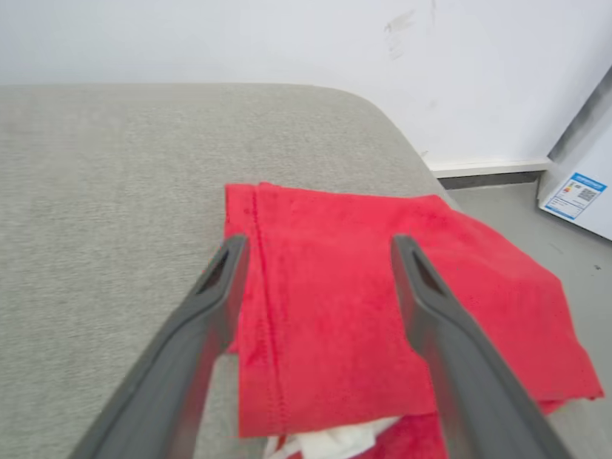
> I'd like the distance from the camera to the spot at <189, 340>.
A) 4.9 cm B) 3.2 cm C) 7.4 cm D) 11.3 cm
C
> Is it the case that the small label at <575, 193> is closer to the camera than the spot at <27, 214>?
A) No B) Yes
A
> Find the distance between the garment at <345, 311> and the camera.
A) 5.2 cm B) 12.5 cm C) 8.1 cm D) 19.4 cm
D
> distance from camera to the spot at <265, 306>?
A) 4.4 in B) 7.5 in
B
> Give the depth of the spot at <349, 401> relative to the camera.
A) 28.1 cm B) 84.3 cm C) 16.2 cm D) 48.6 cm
C
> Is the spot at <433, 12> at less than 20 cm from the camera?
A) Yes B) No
B
